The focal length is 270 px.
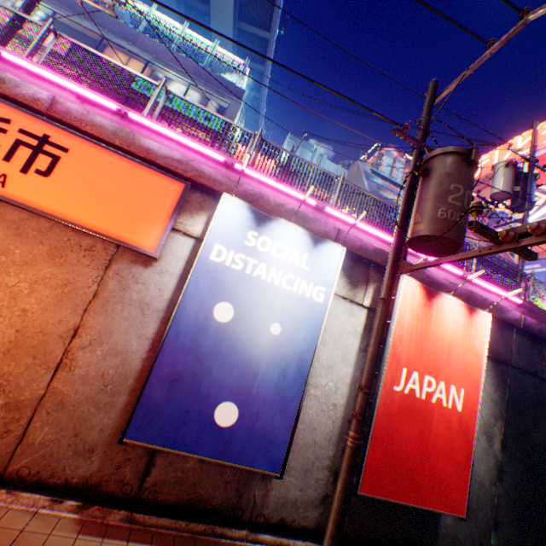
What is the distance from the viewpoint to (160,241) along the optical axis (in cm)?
519

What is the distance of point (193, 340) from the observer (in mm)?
4594

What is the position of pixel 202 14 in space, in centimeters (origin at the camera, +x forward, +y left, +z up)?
(2645, 682, 2501)

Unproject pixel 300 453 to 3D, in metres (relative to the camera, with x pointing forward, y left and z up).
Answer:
(5.48, -0.56, -3.62)

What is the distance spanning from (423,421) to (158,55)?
23074 mm

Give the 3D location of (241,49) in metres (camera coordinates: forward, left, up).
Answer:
(28.56, 3.35, 23.43)

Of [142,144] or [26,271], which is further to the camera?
[142,144]

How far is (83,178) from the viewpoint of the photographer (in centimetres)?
497

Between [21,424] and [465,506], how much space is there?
8.38m

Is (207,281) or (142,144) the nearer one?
(207,281)

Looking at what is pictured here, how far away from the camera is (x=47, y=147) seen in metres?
4.88

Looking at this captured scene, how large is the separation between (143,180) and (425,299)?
6.43 meters

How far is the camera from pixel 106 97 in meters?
5.77

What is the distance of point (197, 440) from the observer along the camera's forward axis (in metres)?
4.38

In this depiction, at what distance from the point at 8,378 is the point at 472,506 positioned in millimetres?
9904

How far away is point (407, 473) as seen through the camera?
5348mm

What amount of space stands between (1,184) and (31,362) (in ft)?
9.88

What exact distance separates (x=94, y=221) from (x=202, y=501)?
537cm

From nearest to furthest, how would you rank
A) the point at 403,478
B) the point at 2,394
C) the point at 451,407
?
1. the point at 2,394
2. the point at 403,478
3. the point at 451,407

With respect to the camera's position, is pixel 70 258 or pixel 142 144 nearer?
pixel 70 258

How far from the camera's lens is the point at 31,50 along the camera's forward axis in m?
5.76

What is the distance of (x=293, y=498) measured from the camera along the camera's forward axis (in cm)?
530

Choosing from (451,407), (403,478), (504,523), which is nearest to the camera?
(403,478)
